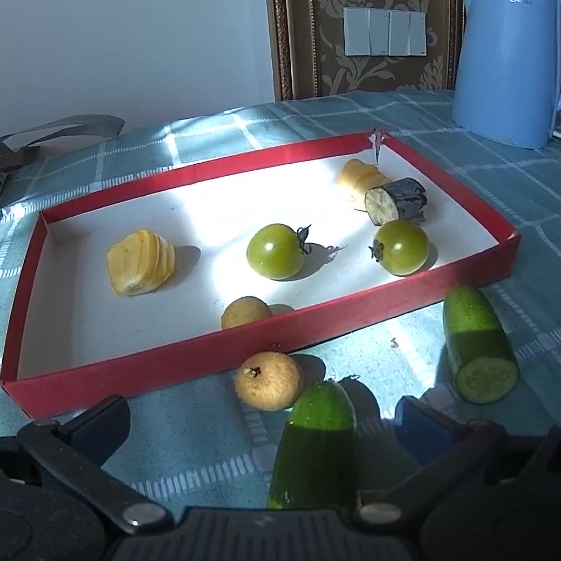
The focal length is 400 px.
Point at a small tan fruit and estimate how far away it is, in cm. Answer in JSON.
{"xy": [246, 314], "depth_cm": 19.8}
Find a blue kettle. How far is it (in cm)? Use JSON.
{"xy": [516, 54], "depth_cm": 35.2}
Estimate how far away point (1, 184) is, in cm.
40.6
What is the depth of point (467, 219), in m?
0.264
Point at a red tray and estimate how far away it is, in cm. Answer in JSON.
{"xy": [383, 311], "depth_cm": 21.0}
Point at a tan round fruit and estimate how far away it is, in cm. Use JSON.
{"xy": [269, 380], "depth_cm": 17.5}
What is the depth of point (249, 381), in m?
0.176
